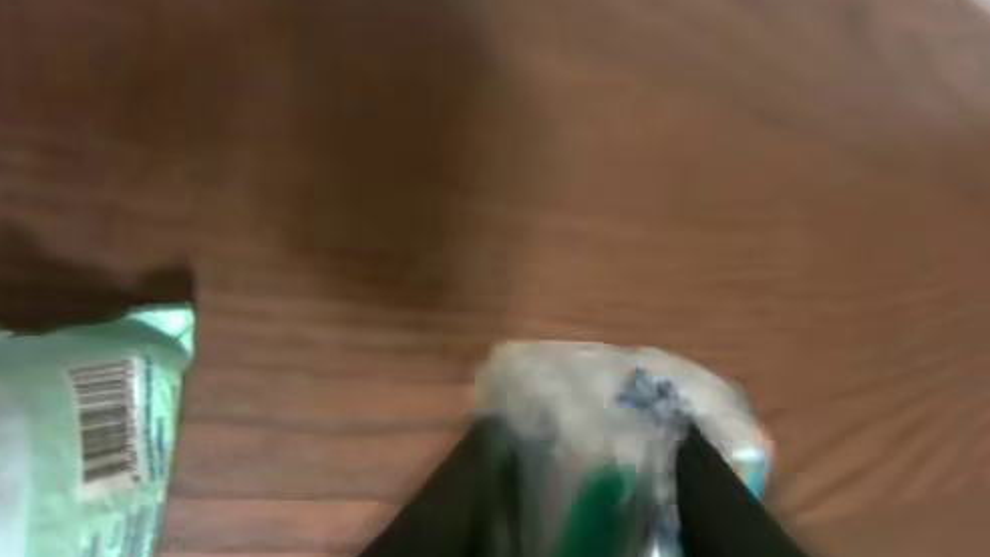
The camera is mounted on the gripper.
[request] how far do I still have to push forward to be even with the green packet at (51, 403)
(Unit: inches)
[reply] 1.0 in.
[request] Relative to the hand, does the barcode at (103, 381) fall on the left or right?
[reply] Left.
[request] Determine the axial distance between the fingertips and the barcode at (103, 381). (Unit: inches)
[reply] 1.4 in.
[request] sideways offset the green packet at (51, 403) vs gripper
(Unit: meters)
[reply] Left: 0.099 m.
